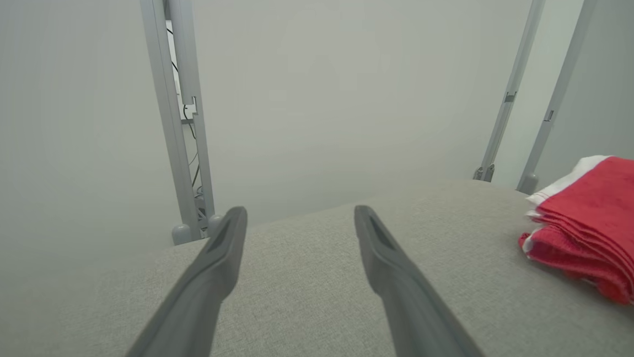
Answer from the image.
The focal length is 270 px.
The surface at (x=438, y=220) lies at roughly 15.1 inches from the camera.
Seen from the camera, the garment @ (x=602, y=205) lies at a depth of 10.9 inches.
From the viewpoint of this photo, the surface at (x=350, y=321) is 8.5 inches away.
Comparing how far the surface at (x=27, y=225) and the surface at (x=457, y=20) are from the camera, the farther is the surface at (x=457, y=20).
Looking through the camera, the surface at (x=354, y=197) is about 31.4 inches away.
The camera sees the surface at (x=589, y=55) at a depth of 30.8 inches.
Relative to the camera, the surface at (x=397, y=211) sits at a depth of 16.2 inches.
